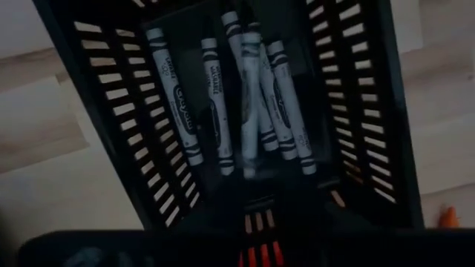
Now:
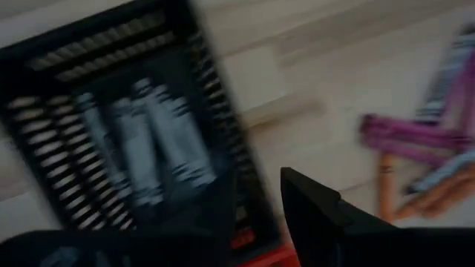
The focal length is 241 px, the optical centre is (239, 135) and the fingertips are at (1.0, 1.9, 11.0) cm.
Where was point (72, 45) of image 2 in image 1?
out of view
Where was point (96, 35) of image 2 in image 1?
out of view
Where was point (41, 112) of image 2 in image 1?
[105, 46]
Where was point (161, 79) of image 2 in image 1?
[251, 16]
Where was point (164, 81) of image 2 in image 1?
[255, 19]
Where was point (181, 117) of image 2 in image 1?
[277, 67]
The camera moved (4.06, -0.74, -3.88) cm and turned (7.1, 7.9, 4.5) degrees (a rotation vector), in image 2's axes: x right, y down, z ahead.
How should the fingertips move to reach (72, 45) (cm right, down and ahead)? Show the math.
Match in image 1: out of view, so can't triangulate
Depth by eye ≈ 12.1 cm
Right of the camera = (x - centre x) × depth / focal length = (72 - 239) × 12.1 / 241 = -8.4 cm
Down from the camera = (y - centre y) × depth / focal length = (45 - 135) × 12.1 / 241 = -4.5 cm
Offset = (right, down, depth) - fingertips = (-8.4, -4.5, 12.1) - (1.0, 1.9, 11.0) = (-9.4, -6.4, 1.1) cm
Between the fingers? no
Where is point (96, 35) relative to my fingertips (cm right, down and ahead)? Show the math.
Match in image 1: out of view, so can't triangulate
Depth by eye ≈ 12.0 cm
Right of the camera = (x - centre x) × depth / focal length = (96 - 239) × 12.0 / 241 = -7.1 cm
Down from the camera = (y - centre y) × depth / focal length = (35 - 135) × 12.0 / 241 = -5.0 cm
Offset = (right, down, depth) - fingertips = (-7.1, -5.0, 12.0) - (1.0, 1.9, 11.0) = (-8.1, -6.9, 1.0) cm
Between the fingers? no
